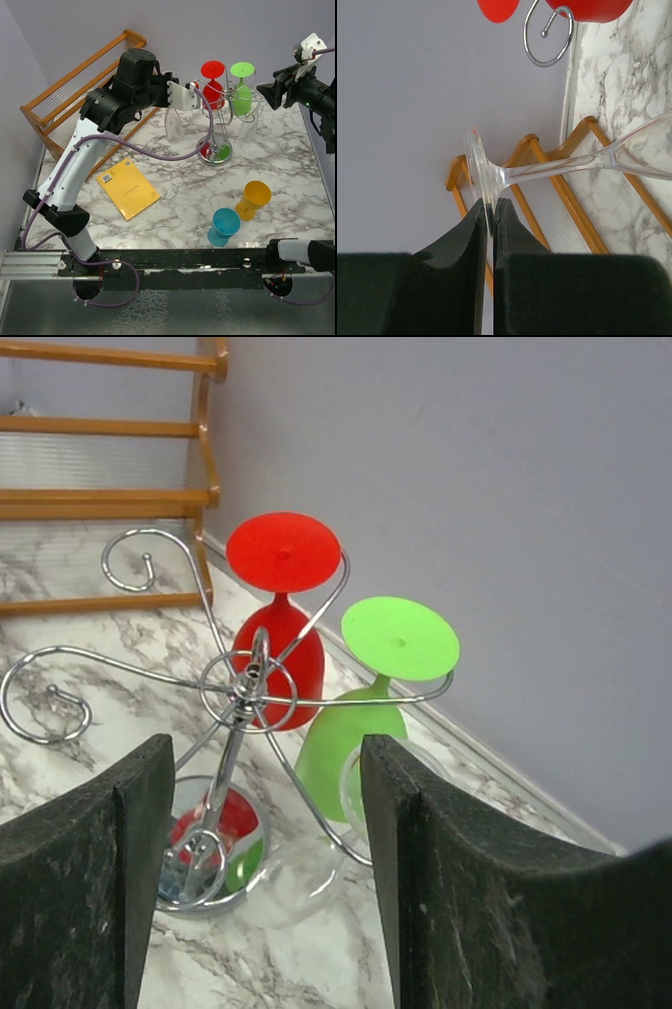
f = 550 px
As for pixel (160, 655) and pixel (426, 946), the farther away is pixel (160, 655).
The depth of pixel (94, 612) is 68.1 centimeters.
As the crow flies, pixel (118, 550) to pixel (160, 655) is 18.6 centimeters.
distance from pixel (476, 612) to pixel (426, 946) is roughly 58.2 centimeters
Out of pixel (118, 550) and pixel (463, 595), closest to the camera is pixel (463, 595).
